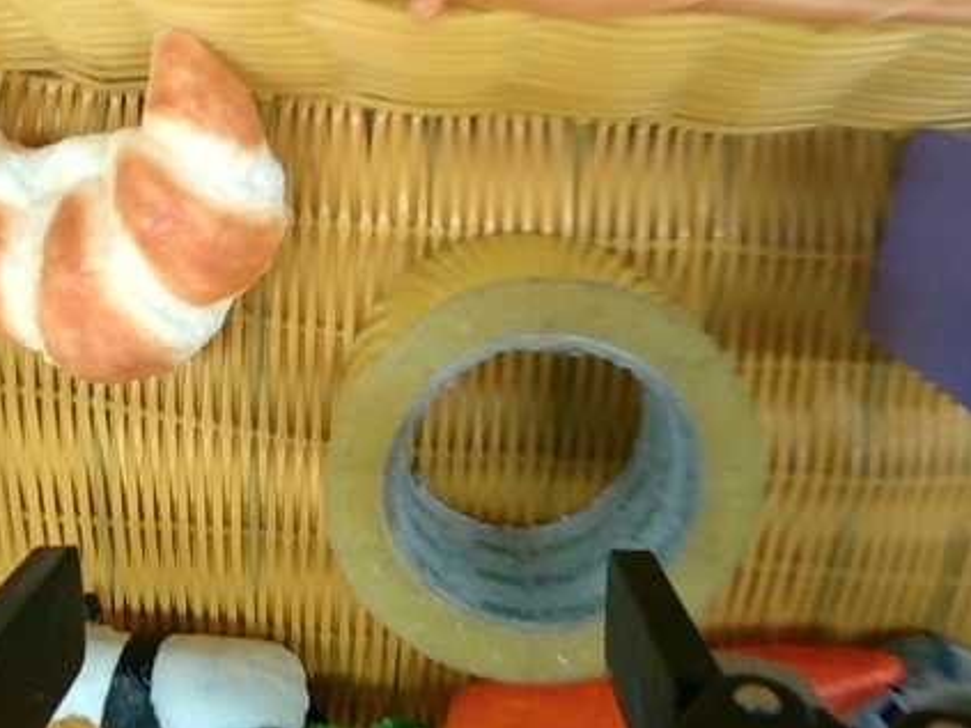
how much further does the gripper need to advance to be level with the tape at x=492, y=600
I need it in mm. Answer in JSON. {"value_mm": 74}
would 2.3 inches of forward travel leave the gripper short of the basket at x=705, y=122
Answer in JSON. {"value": true}
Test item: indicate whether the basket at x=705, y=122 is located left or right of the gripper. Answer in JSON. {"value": "right"}
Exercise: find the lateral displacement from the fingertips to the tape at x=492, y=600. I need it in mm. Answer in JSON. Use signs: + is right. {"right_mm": 35}
